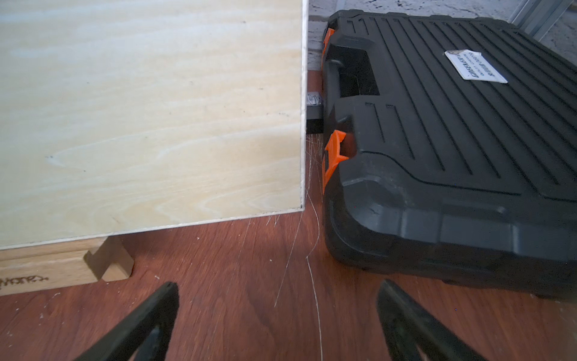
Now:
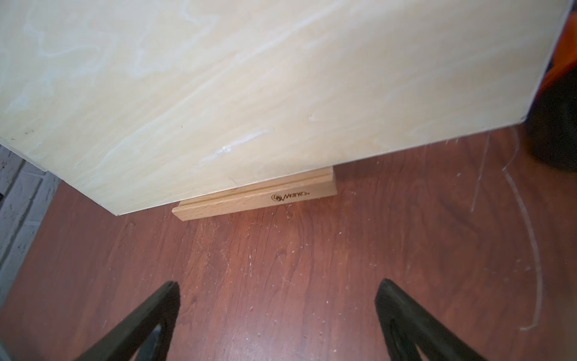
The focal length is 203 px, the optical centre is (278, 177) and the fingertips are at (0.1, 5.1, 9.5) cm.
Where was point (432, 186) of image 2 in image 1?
[244, 273]
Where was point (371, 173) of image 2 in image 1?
[186, 250]
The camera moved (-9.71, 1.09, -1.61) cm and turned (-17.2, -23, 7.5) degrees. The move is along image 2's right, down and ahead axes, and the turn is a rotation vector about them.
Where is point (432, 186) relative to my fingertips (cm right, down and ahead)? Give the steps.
In image 1: (244, 273)
Lens distortion: small
Corrected for the turn = (244, 273) rotated by (17.2, 23, -7.5) degrees = (335, 205)
Parallax in x = 335 - 432 = -97 px
Pixels from centre = 335 - 278 = 57 px
Depth = (focal length * move right - pixels from centre * move ahead) / parallax = (203 * (-9.71) - 57 * (-1.61)) / (-97) = (-1971.13 - (-91.77)) / (-97) = -1879.36 / (-97) = 19.4 cm
Right of the camera = (x - centre x) * depth / focal length = (432 - 278) * 19.4 / 203 = 14.7 cm
Down from the camera = (y - centre y) * depth / focal length = (186 - 177) * 19.4 / 203 = 0.9 cm
Offset = (right, down, depth) - fingertips = (14.7, 0.9, 19.4) - (0.1, 5.1, 9.5) = (14.6, -4.2, 9.9) cm
Between the fingers? no
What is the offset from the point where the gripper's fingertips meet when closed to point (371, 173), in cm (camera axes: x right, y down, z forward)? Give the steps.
In image 1: (186, 250)
Lens distortion: small
Corrected for the turn = (186, 250) rotated by (17.2, 23, -7.5) degrees = (281, 187)
Parallax in x = 281 - 371 = -90 px
Pixels from centre = 281 - 278 = 3 px
Depth = (focal length * move right - pixels from centre * move ahead) / parallax = (203 * (-9.71) - 3 * (-1.61)) / (-90) = (-1971.13 - (-4.83)) / (-90) = -1966.3 / (-90) = 21.8 cm
Right of the camera = (x - centre x) * depth / focal length = (371 - 278) * 21.8 / 203 = 10.0 cm
Down from the camera = (y - centre y) * depth / focal length = (173 - 177) * 21.8 / 203 = -0.4 cm
Offset = (right, down, depth) - fingertips = (10.0, -0.4, 21.8) - (0.1, 5.1, 9.5) = (9.9, -5.5, 12.3) cm
Between the fingers? no
